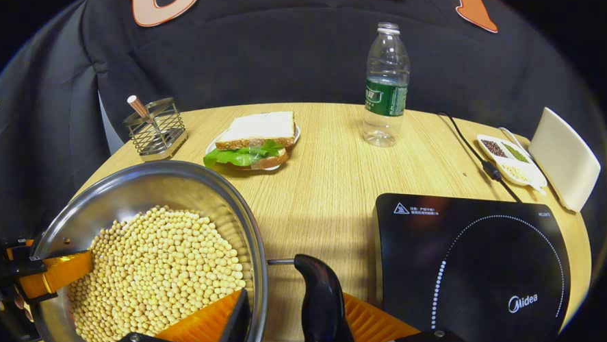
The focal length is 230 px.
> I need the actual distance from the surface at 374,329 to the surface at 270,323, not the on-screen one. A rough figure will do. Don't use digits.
Ten centimetres.
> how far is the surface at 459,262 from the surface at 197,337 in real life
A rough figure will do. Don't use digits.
Seventeen centimetres.
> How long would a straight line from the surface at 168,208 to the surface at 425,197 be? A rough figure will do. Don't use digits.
Twenty-six centimetres.
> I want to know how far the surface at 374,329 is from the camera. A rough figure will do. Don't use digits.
Seven centimetres.
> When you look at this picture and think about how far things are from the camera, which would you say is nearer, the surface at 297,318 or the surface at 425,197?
The surface at 297,318.
